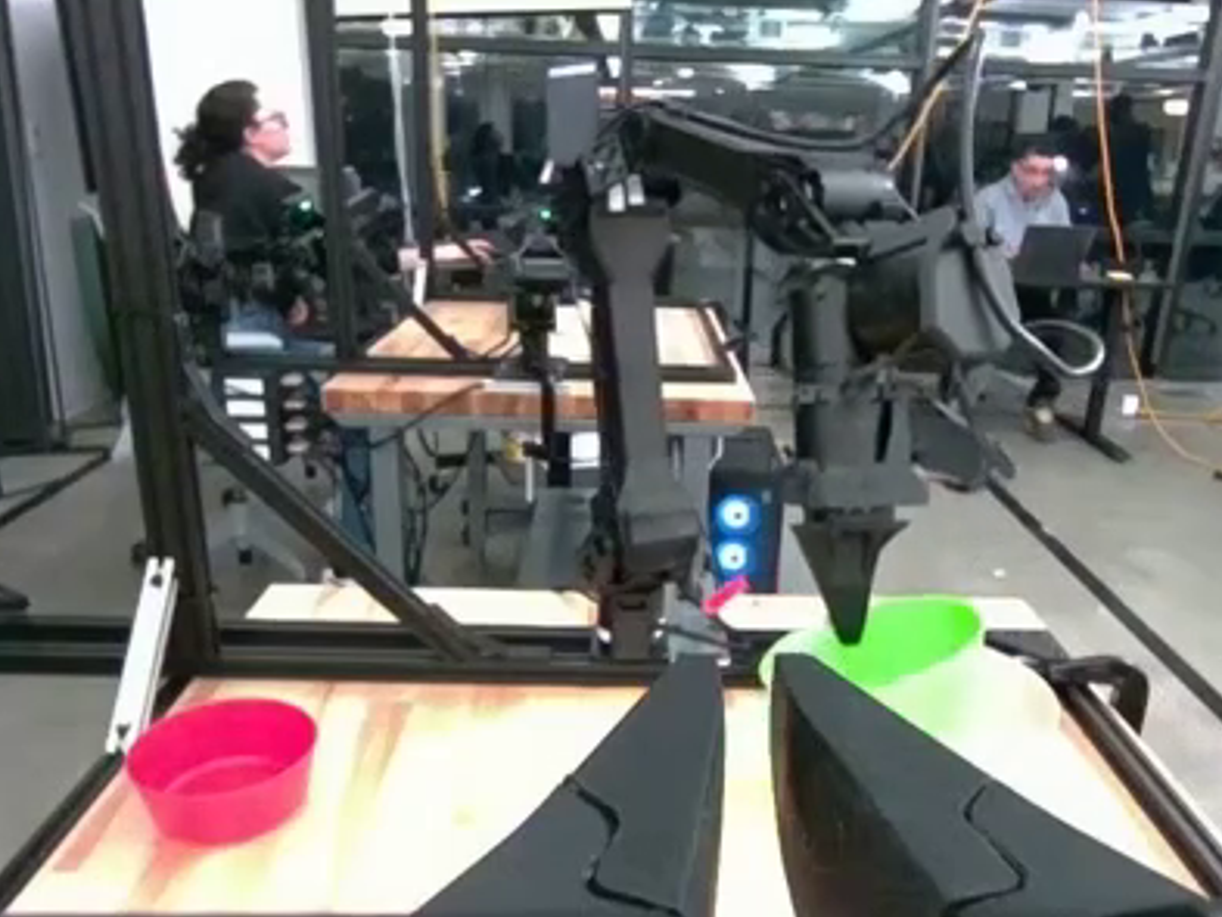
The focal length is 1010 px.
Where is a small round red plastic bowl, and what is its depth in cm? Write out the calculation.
Position in the image: (222, 760)
Edge pixels: (129, 772), (309, 772)
Size in the image = 309 - 129 = 180 px
Physical size ≈ 12.2 cm
Depth = focal length × physical size / size in the image = 1010 × 12.2 / 180 = 68.5 cm
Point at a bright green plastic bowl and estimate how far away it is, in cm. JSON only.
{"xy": [928, 666], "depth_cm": 80.4}
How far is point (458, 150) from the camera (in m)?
3.757
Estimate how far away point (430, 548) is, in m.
3.060
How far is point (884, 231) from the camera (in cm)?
53.8
